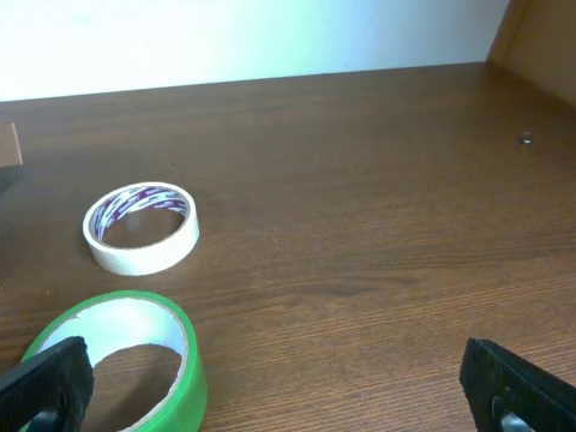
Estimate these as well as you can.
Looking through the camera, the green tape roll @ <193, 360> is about 8 in away.
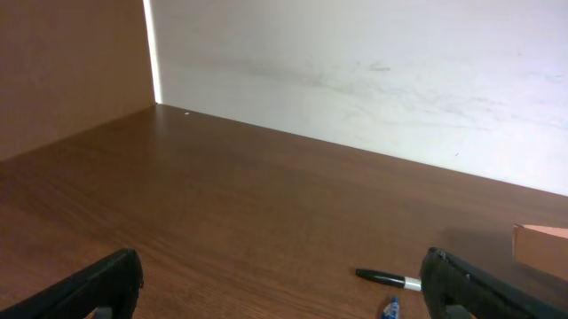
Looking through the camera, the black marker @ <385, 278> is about 12 in away.
